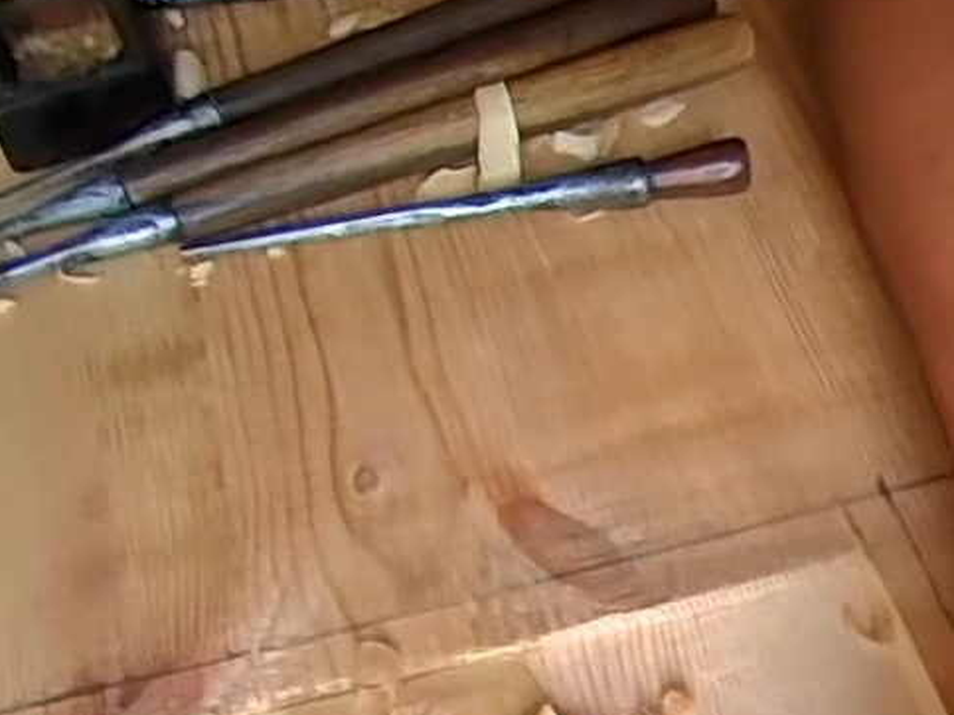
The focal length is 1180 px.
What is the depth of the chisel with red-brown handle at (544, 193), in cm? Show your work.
Edge pixels: (193, 257), (747, 154)
Physical span ≈ 14.5 cm
Span in the image = √((747 - 193)² + (257 - 154)²) = 563 px
Depth = focal length × physical span / span in the image = 1180 × 14.5 / 563 = 30.4 cm
